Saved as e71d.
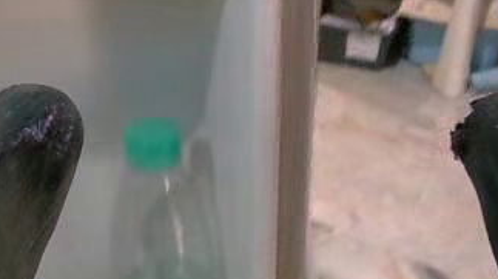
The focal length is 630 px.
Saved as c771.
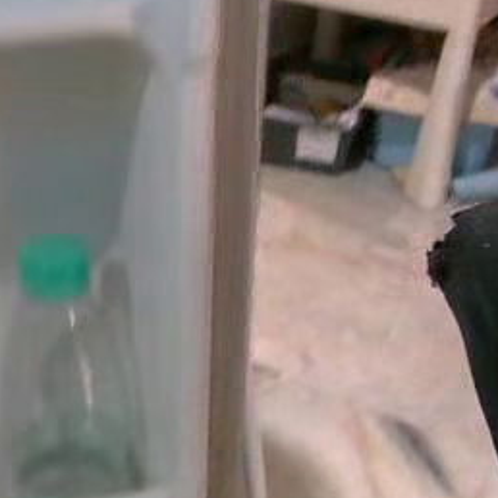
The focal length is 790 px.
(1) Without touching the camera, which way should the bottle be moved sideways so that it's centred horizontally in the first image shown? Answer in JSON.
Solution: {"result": "right"}
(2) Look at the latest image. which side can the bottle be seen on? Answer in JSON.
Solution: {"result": "left"}
